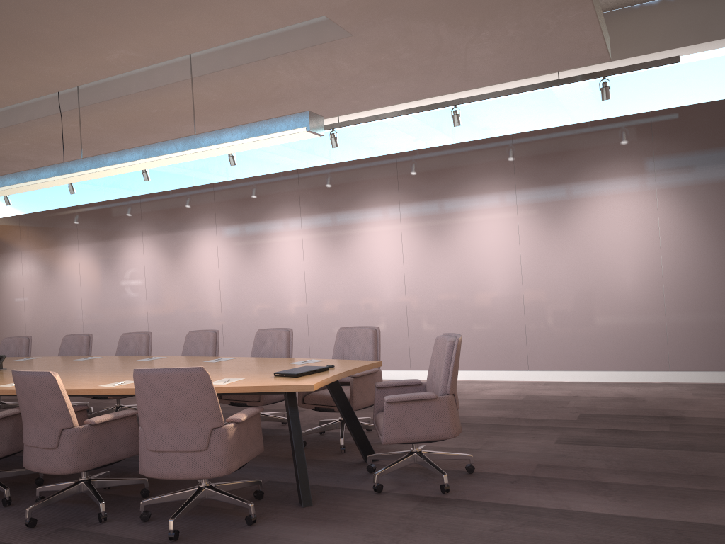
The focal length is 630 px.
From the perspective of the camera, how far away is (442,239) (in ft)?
26.7

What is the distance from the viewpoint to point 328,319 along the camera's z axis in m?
8.92

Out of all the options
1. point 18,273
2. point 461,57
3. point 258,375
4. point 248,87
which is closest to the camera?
point 258,375

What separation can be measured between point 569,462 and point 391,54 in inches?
129

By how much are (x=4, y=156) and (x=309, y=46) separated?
4.73 metres

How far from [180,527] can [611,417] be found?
3807 mm

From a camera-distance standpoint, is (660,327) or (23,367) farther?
(660,327)

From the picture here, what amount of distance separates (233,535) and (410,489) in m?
1.17

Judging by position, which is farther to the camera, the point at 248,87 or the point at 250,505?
the point at 248,87

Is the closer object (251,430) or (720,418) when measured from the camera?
(251,430)

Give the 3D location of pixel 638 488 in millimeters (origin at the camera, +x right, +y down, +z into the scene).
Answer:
(1663, 1304, 3786)

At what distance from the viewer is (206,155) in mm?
4809

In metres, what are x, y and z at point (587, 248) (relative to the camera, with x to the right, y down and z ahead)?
(2.64, -0.27, 7.36)

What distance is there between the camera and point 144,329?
413 inches

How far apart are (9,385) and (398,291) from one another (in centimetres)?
490

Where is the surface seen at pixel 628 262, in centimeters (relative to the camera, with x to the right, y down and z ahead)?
(304, -11, 717)

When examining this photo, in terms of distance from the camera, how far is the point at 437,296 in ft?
26.9

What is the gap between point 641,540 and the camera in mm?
3071

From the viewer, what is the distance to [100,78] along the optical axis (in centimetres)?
496

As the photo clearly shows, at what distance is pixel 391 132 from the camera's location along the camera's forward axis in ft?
28.9

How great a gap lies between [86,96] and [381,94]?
8.79 ft

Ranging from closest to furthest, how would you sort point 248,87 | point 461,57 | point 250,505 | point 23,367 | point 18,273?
point 250,505 < point 461,57 < point 248,87 < point 23,367 < point 18,273

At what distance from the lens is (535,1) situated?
13.4 ft
